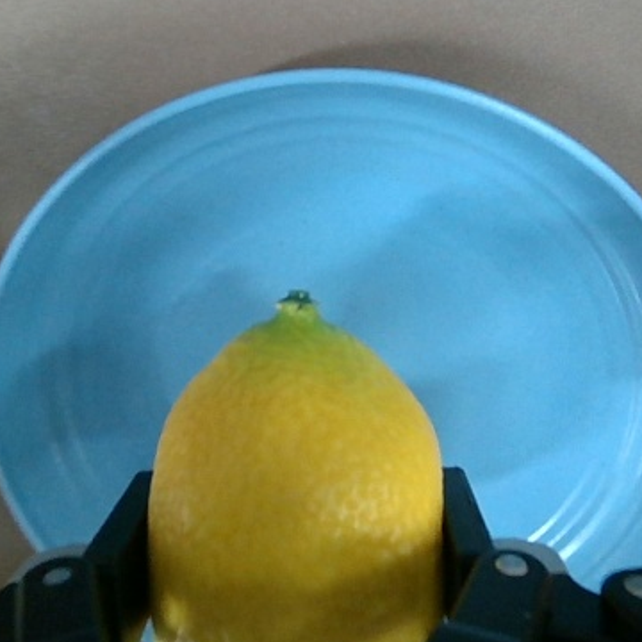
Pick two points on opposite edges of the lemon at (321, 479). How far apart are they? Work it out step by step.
Actual size: about 5.3 cm
Edge pixels: (152, 479), (441, 479)
Apparent size = 441 - 152 = 289 px
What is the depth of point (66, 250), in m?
0.178
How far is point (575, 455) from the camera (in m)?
0.197
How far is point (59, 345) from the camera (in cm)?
19.1
